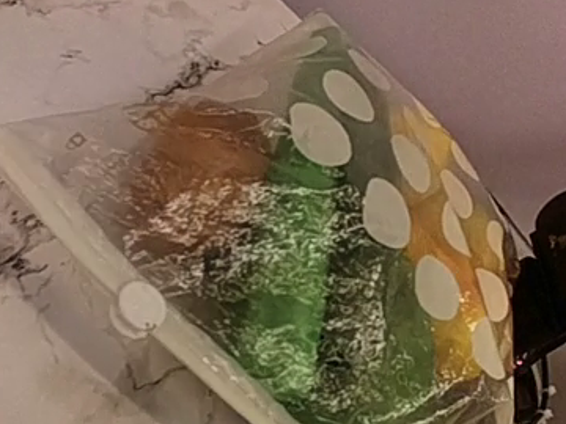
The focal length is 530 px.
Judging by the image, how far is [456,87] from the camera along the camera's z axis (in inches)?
19.43

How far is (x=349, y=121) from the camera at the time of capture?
0.717 ft

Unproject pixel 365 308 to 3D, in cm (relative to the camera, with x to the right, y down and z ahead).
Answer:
(3.0, 3.5, 19.1)

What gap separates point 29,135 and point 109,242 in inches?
1.74

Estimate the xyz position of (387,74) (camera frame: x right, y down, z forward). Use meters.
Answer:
(0.056, -0.075, 0.278)

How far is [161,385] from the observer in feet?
0.66

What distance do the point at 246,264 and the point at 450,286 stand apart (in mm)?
98

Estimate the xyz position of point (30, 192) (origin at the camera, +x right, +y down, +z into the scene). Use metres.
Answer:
(-0.075, -0.007, 0.146)

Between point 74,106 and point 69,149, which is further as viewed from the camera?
point 74,106

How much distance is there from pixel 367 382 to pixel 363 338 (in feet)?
0.05

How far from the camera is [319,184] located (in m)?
0.20

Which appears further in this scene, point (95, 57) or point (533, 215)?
point (533, 215)

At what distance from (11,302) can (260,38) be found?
288mm

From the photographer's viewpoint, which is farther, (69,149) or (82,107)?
(82,107)

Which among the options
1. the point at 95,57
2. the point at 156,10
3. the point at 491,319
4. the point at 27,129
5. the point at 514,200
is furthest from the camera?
the point at 514,200

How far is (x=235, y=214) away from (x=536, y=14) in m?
0.40

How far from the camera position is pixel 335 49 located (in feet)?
0.84

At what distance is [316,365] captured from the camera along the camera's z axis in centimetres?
17.4

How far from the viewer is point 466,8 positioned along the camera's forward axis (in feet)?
1.48

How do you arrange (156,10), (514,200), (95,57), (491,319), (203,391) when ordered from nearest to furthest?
1. (203,391)
2. (491,319)
3. (95,57)
4. (156,10)
5. (514,200)

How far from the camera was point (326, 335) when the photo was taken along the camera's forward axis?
179 mm

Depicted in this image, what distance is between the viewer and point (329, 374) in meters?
0.18

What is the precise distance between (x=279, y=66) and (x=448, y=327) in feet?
0.45
